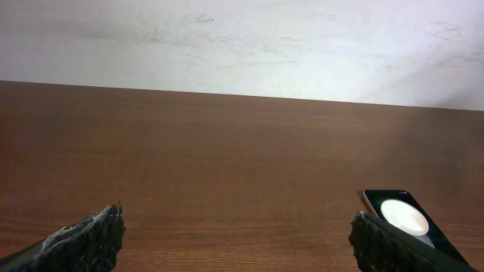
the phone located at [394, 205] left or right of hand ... right
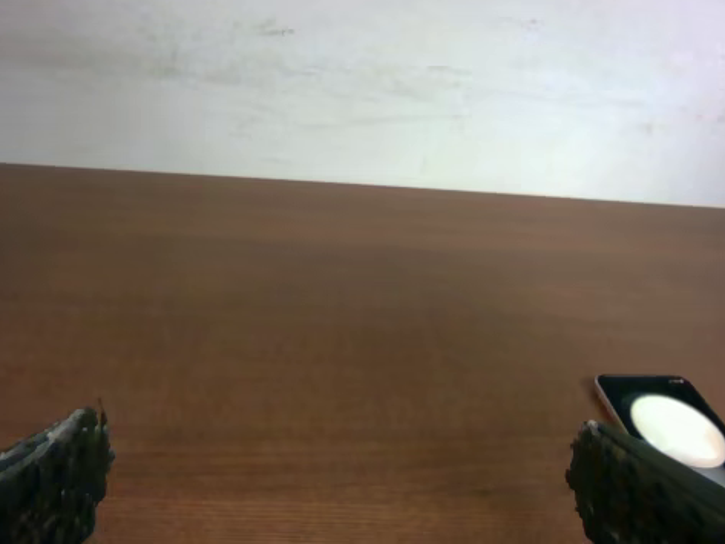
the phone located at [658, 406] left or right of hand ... right
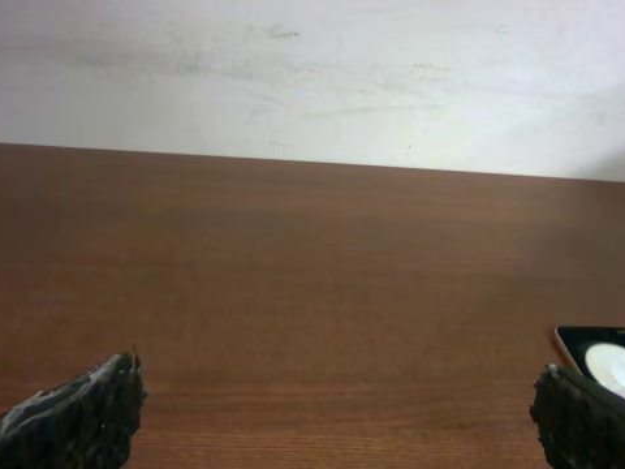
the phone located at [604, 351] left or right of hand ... right
